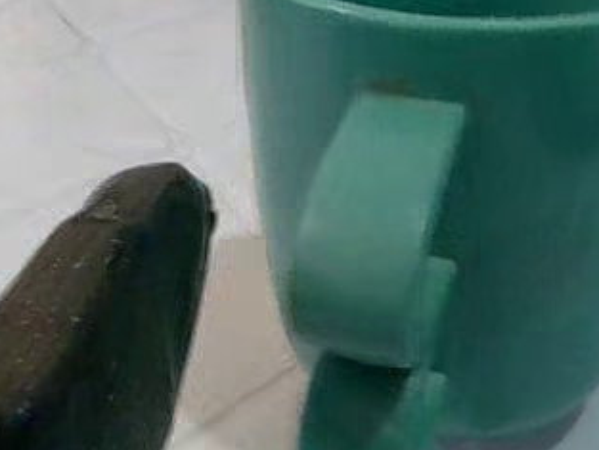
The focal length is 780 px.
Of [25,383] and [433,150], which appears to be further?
[433,150]

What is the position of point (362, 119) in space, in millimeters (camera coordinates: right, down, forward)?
(8, -13, 97)

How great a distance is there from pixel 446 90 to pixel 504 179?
16 mm

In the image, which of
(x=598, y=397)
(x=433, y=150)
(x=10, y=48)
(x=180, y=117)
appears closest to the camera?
(x=433, y=150)

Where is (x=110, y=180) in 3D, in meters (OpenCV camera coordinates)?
(-0.022, -0.005, 0.091)

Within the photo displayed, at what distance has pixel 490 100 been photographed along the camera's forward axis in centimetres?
9.8

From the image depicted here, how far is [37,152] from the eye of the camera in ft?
0.912

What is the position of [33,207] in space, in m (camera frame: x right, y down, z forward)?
(-0.082, -0.006, 0.248)

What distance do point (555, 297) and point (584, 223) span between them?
0.015 metres

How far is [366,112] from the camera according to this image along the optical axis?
0.098 m

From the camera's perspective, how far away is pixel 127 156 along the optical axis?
272mm

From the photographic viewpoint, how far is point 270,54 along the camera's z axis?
0.365 ft

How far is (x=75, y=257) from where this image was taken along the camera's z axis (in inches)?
2.93

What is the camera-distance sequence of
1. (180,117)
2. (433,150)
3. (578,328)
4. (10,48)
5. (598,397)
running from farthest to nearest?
(10,48) → (180,117) → (598,397) → (578,328) → (433,150)

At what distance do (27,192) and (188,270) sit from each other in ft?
0.590

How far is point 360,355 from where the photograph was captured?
0.312 feet

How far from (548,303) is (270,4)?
6.5 centimetres

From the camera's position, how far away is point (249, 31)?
11.6cm

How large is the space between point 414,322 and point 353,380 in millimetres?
16

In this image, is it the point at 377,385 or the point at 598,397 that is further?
the point at 598,397

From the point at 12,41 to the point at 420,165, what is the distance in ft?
1.055

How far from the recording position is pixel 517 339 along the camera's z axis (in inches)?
5.06

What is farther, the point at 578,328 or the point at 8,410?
the point at 578,328
